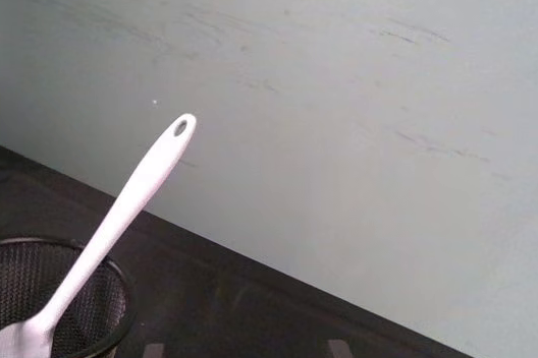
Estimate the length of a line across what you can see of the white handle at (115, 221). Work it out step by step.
Real size ≈ 13.6 cm
Endpoints: (40, 327), (192, 115)
Size in the image = √((192 − 40)² + (327 − 115)²) = 261 px
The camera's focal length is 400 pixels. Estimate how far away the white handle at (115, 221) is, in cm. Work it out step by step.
Depth = focal length × real size ÷ size in the image = 400 × 13.6 ÷ 261 = 20.8 cm
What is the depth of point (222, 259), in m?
0.424
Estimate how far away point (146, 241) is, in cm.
41.4
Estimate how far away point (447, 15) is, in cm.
56.6
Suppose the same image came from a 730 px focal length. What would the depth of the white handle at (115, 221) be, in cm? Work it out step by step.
Depth = focal length × real size ÷ size in the image = 730 × 13.6 ÷ 261 = 38.0 cm
